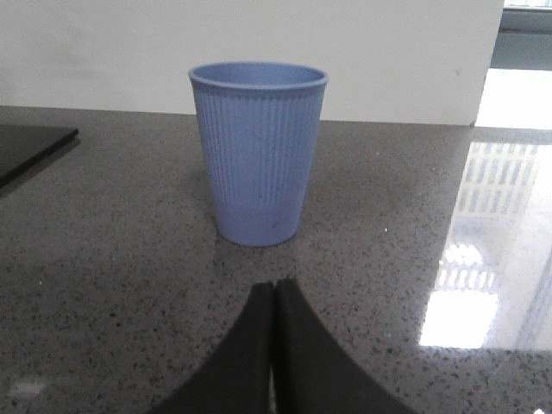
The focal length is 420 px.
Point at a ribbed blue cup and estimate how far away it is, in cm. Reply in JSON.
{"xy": [258, 152], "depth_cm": 23.6}
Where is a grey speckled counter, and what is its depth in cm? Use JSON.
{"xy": [103, 241], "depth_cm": 27.7}
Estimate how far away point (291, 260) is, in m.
0.26
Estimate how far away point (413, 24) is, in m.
0.49
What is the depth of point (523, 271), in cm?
26.3
